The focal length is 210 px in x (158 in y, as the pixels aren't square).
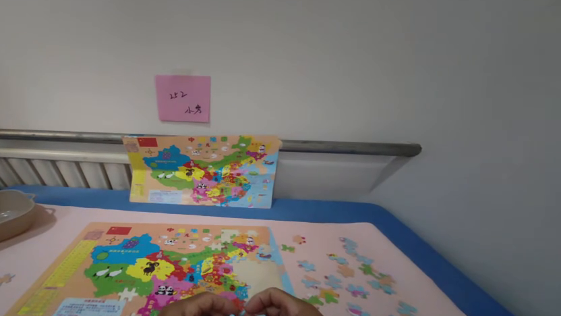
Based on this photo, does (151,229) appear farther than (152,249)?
Yes

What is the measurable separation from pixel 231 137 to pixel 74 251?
0.509 metres

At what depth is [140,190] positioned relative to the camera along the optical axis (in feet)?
1.792

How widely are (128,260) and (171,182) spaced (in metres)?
0.318

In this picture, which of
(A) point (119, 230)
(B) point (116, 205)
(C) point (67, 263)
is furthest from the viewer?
(B) point (116, 205)

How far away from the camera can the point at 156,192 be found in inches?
22.01

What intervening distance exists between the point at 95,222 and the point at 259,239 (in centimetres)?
42.1

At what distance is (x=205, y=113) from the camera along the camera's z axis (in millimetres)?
601

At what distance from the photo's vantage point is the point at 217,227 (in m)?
0.475

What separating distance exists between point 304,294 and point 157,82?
0.693m

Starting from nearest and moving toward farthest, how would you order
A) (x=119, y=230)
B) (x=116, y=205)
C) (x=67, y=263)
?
1. (x=67, y=263)
2. (x=119, y=230)
3. (x=116, y=205)

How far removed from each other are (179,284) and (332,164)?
0.606 metres

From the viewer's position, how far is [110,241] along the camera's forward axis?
1.135 feet

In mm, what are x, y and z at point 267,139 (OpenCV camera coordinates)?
(-35, -62, 596)

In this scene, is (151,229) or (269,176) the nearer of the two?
(151,229)

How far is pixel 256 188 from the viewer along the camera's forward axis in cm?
61.8

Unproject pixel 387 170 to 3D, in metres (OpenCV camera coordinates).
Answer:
(0.299, 0.060, 0.777)

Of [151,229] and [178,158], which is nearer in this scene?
[151,229]

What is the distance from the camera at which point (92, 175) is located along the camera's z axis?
565mm

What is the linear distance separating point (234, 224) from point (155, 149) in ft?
1.140

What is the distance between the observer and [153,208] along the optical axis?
20.91 inches

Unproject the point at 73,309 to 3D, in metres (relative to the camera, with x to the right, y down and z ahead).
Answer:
(-0.300, 0.302, 0.194)

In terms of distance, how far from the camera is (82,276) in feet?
0.813
